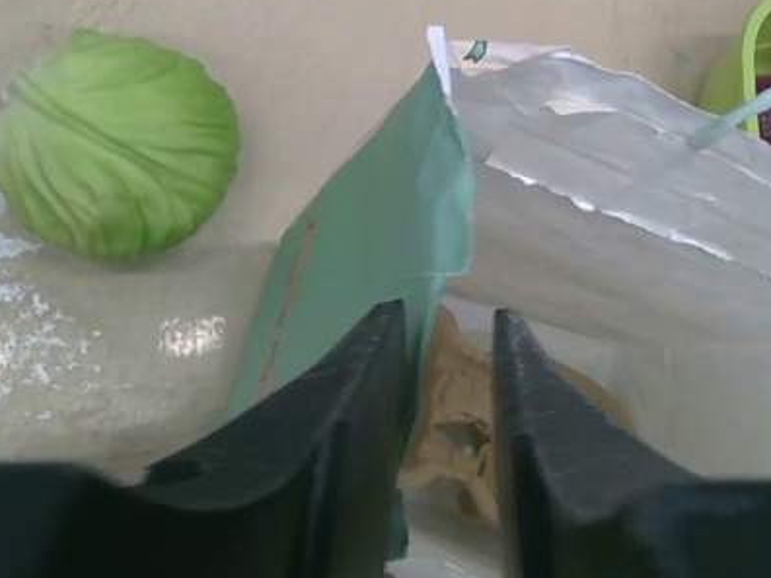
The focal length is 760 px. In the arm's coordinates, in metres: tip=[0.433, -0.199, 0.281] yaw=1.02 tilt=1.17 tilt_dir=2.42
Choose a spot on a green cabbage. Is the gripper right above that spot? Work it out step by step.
Green cabbage: pixel (111, 158)
Where the gripper would land: (268, 385)
Error right in the picture ≈ -0.079 m
Error up in the picture ≈ 0.082 m
Picture right, in the arm's axes = (cos(yaw), sin(yaw)) = (cos(1.02), sin(1.02)) = (0.523, 0.852)
Picture up, in the arm's axes = (-sin(yaw), cos(yaw)) = (-0.852, 0.523)
Move = error right * picture right + error up * picture up = -0.079 * (0.523, 0.852) + 0.082 * (-0.852, 0.523) = (-0.111, -0.024) m
Goal = tip + move = (0.433, -0.199) + (-0.111, -0.024) = (0.322, -0.223) m
Distance to move = sqrt((-0.111)^2 + (-0.024)^2) = 0.114 m
Lined up (within 0.02 m)? 0.114 >= 0.02, so no
